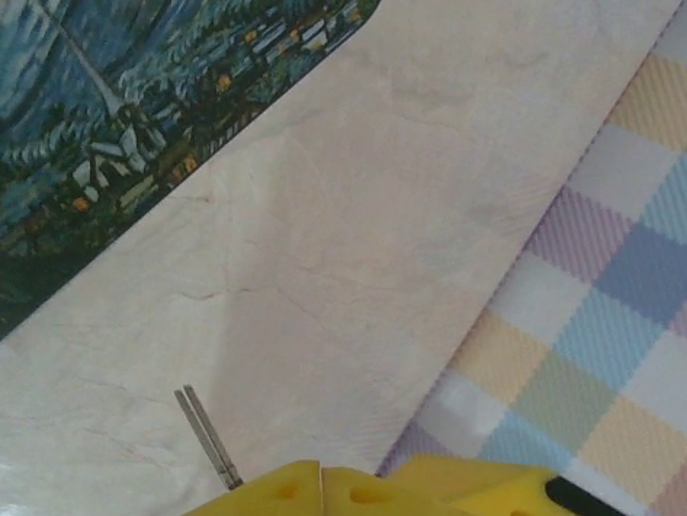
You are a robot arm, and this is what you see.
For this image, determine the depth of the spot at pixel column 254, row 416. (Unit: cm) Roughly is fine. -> roughly 37 cm
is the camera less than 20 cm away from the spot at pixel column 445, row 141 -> nope
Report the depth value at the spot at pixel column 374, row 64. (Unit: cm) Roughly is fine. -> roughly 27 cm
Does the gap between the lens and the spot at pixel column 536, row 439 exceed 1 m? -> nope
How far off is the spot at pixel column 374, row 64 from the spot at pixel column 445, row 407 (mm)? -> roughly 555 mm
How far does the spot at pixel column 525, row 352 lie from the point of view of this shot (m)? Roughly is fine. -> roughly 0.70 m
